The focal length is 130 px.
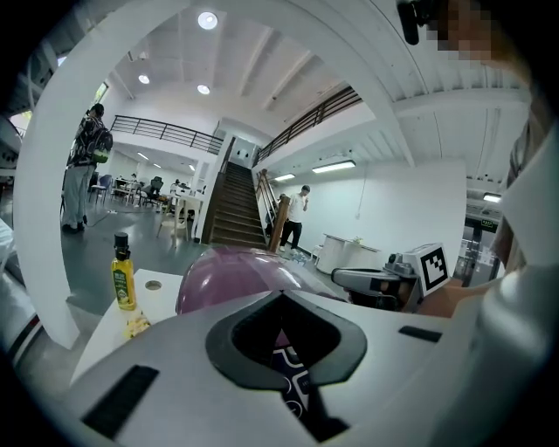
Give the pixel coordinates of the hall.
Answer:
(86, 169)

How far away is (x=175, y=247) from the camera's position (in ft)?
5.505

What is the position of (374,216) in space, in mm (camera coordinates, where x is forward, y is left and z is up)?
(2281, -1876, 185)

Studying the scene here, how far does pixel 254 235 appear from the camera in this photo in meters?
3.022

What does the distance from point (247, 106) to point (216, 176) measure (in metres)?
6.184

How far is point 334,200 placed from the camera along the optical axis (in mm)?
3189

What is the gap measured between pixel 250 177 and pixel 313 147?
11.394ft

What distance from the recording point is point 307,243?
374.7 cm

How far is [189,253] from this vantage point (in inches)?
66.00

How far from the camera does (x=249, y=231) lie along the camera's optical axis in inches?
118.78

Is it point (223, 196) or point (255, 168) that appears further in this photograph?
point (255, 168)

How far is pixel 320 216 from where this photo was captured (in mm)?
3529

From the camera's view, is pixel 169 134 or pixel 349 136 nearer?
pixel 349 136

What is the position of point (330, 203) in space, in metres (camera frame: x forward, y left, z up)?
(3.290, -1.338, 0.587)

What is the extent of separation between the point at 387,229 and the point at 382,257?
20.53 inches

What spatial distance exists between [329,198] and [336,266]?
5.839 ft

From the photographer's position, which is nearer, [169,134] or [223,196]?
[223,196]

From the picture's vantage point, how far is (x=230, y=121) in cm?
542.1
